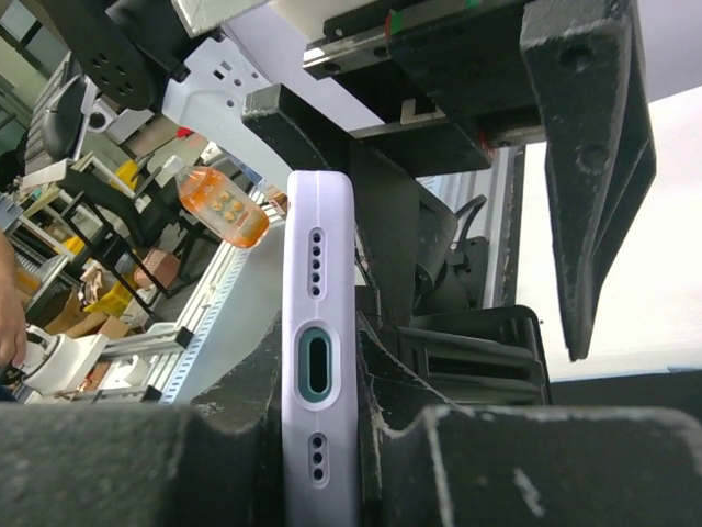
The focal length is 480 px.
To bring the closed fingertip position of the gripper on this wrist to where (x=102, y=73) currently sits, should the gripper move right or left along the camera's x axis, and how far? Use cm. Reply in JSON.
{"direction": "left", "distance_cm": 16.9}

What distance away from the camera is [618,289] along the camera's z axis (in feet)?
1.330

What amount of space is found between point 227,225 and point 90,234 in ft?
7.406

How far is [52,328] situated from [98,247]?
928 millimetres

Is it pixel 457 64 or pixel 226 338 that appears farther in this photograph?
pixel 226 338

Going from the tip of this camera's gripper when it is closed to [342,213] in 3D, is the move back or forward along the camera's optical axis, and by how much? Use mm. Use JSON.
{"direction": "back", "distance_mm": 56}

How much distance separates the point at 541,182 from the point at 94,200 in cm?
266.8

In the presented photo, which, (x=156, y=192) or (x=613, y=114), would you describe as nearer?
(x=613, y=114)

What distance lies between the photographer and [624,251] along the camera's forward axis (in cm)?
42.5

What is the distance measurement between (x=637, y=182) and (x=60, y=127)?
1.809ft

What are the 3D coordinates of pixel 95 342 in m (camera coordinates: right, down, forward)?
(-0.490, 0.151, 0.883)

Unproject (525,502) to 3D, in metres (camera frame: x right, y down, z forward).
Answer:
(0.011, 0.016, 0.031)

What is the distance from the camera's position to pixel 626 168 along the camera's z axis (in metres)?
0.161

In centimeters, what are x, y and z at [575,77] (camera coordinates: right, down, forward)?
(5.4, -4.5, 11.7)

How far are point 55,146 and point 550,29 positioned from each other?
21.88 inches

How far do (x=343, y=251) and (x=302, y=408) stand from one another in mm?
30

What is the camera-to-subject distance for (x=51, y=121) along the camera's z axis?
50.9 cm

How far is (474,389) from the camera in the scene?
17.9cm

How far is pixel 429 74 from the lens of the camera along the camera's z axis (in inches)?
5.80

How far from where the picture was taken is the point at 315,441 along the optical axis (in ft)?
0.252

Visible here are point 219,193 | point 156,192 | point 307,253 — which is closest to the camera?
point 307,253

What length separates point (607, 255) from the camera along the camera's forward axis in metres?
0.182

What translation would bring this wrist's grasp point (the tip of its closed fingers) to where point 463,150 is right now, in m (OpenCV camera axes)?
(0.055, -0.064, 0.049)

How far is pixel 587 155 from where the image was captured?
13.5cm

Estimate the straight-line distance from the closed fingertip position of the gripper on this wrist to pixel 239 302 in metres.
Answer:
0.630

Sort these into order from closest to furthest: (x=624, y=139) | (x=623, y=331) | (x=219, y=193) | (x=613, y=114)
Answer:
1. (x=613, y=114)
2. (x=624, y=139)
3. (x=623, y=331)
4. (x=219, y=193)
